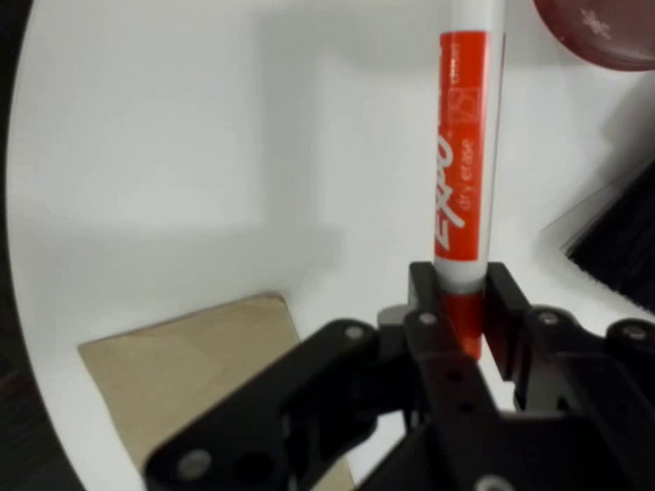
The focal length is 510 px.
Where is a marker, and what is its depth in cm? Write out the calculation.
Pixel: (462, 147)
Opposite edges: (436, 171), (494, 173)
Size in pixels = sqrt((494 - 436)^2 + (173 - 171)^2) = 58 px
True size ≈ 1.6 cm
Depth = focal length * true size / size in pixels = 510 * 1.6 / 58 = 14.1 cm
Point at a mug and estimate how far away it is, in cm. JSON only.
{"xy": [611, 29], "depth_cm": 16.8}
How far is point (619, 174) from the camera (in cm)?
22.5
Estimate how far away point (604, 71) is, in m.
0.213
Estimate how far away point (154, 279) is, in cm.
23.6
